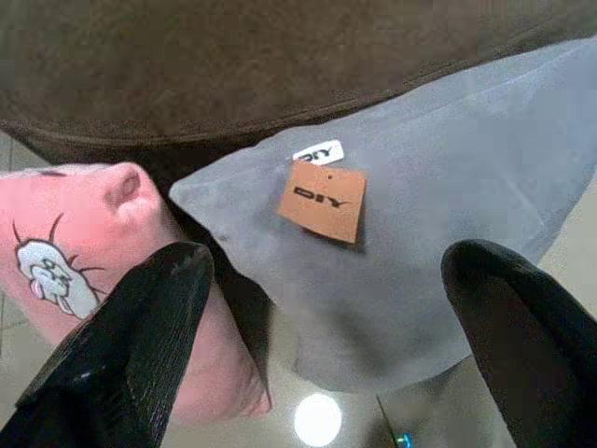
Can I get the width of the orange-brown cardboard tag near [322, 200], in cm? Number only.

4.4

